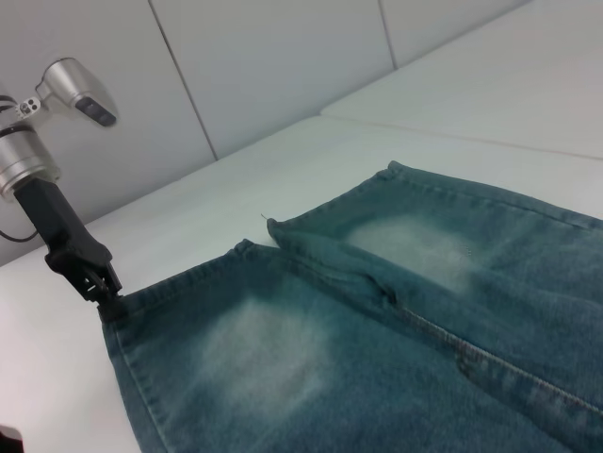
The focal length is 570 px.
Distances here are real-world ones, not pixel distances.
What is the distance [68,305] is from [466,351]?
0.470 metres

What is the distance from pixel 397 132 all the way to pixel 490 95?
0.460 feet

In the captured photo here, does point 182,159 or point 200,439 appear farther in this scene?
point 182,159

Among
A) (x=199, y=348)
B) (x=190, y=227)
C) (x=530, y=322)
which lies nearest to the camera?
(x=530, y=322)

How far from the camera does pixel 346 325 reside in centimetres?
43.3

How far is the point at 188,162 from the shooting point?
938mm

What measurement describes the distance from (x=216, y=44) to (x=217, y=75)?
47 mm

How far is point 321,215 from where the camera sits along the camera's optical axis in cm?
63.4

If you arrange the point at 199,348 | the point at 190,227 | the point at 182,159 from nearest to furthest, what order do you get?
1. the point at 199,348
2. the point at 190,227
3. the point at 182,159

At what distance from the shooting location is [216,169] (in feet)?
2.990

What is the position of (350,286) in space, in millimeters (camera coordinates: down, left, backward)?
(47, -36, -467)

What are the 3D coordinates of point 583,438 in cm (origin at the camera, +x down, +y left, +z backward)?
(10.1, -13.4, -27.8)

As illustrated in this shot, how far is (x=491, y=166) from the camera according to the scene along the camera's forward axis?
2.007 ft

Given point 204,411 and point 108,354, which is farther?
point 108,354

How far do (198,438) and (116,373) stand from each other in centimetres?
13.9

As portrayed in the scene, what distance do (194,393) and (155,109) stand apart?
0.565 m

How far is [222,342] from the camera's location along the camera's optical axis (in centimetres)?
48.4

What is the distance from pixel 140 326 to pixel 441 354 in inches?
12.09

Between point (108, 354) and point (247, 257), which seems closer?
point (108, 354)

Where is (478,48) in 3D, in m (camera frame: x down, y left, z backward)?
(-0.321, -0.306, -1.027)

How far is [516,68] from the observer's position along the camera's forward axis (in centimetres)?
86.2

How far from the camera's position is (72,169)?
0.856 m

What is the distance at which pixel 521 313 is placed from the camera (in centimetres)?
38.6
